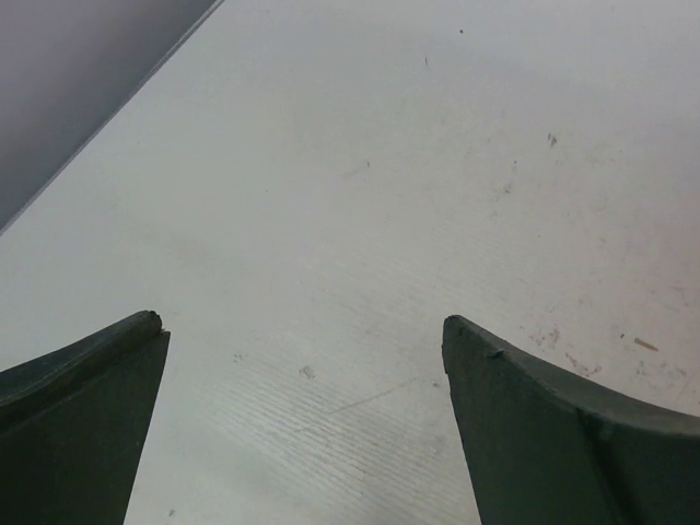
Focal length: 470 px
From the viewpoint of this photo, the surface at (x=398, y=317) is 0.283m away.
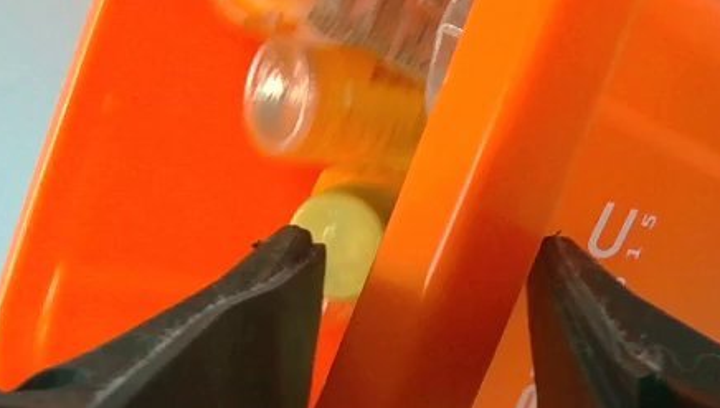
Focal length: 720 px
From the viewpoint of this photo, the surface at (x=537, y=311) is 0.118m away.
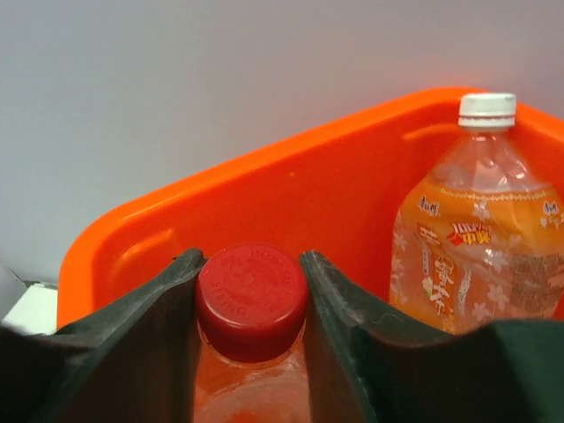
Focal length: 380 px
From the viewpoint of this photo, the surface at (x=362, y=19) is 0.259m away.
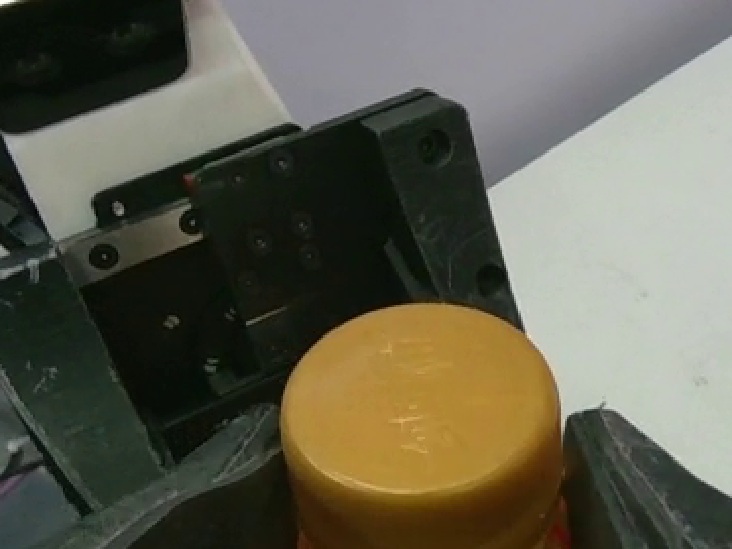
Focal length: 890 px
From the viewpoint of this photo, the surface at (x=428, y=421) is 0.115m away.
